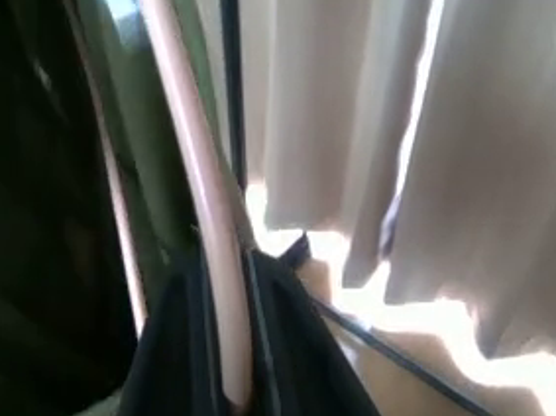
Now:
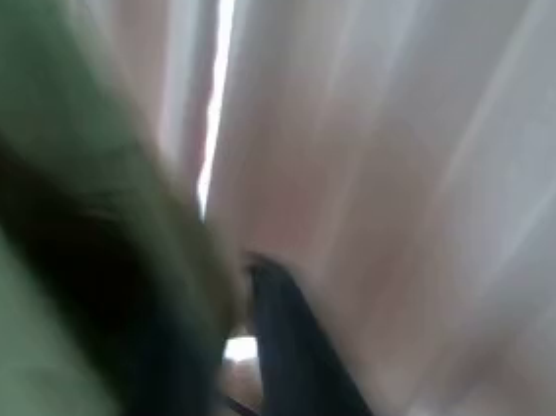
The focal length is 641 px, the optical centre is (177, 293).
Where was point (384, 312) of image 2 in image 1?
out of view
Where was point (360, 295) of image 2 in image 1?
out of view
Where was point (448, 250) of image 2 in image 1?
out of view
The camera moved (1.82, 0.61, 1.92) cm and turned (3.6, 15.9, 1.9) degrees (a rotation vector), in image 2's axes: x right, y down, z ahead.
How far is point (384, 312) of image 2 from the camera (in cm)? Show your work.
In image 1: out of view, so can't triangulate
Depth by eye: about 89.8 cm
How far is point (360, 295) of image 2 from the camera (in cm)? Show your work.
In image 1: out of view, so can't triangulate
Depth by eye: about 89.4 cm
